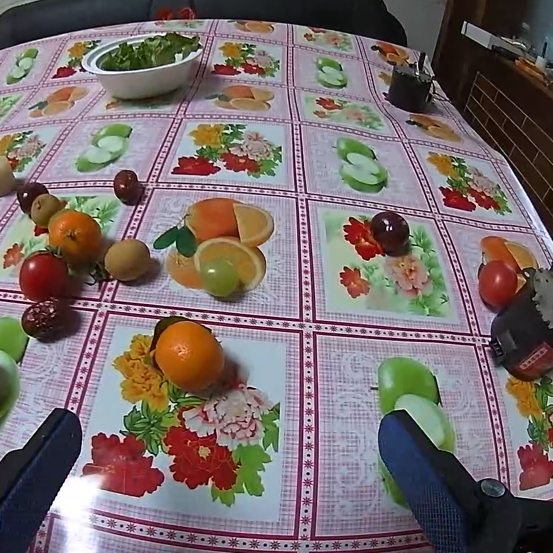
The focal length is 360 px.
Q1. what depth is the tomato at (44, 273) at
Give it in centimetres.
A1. Approximately 19.3 cm

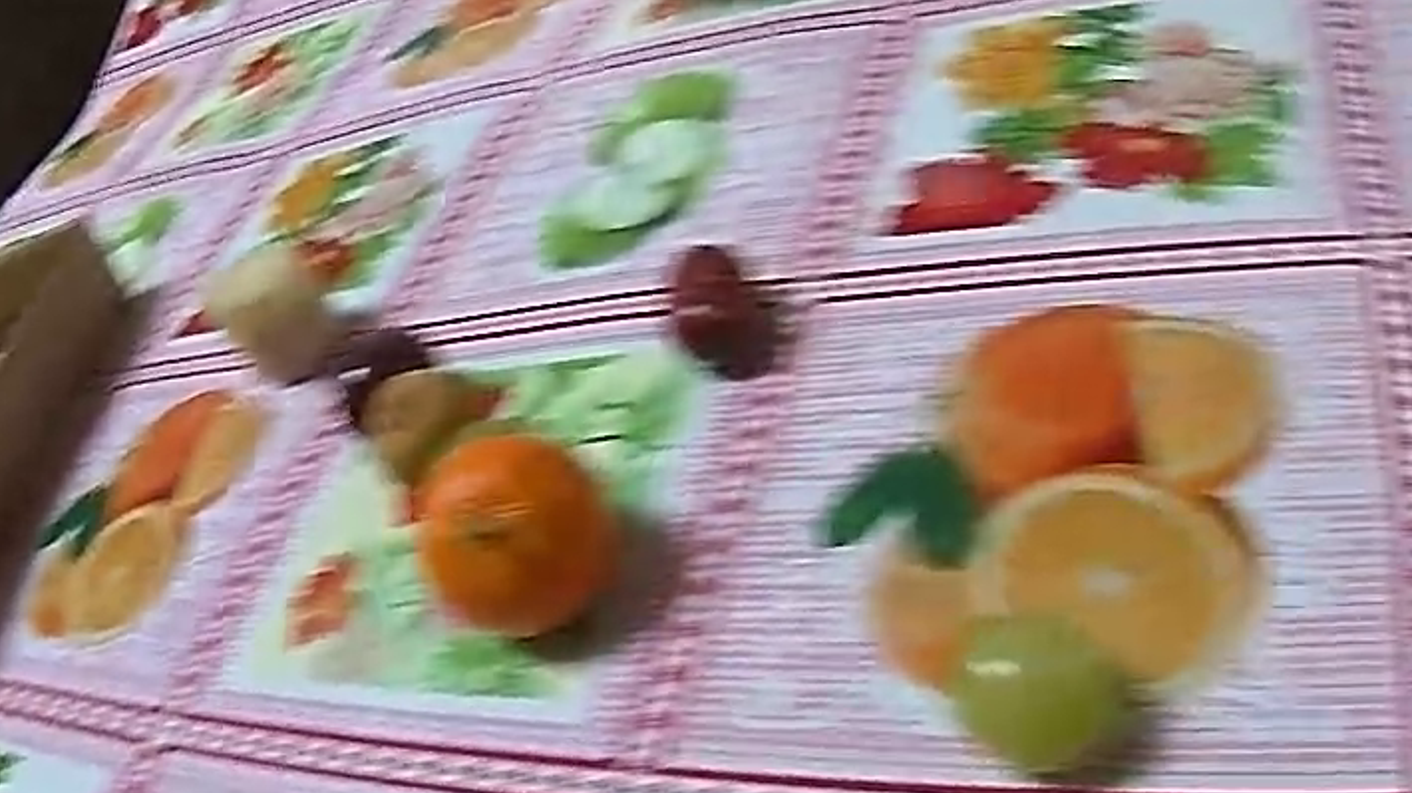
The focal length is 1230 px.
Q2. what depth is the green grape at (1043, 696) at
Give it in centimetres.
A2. Approximately 16.5 cm

